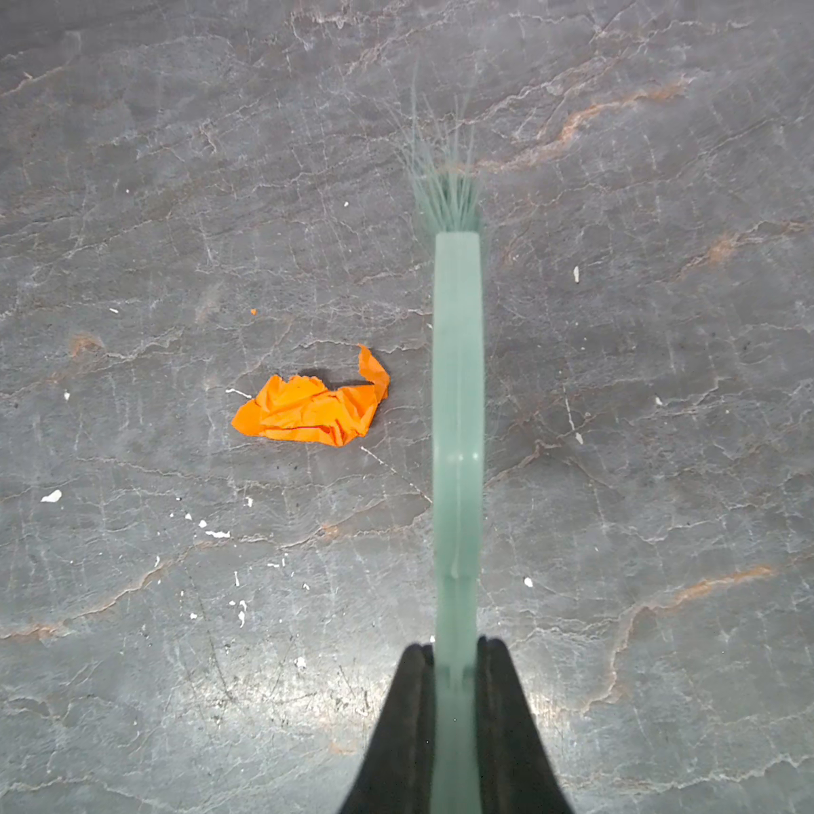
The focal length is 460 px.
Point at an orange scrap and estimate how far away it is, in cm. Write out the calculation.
Pixel: (297, 411)
Edges: (242, 433), (390, 382)
Apparent span = √((390 − 242)² + (433 − 382)²) = 157 px
Physical span ≈ 8.5 cm
Distance from the camera = focal length × physical span / apparent span = 460 × 8.5 / 157 = 24.9 cm
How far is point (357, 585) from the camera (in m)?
0.245
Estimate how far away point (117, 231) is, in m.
0.278
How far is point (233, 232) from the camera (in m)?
0.275
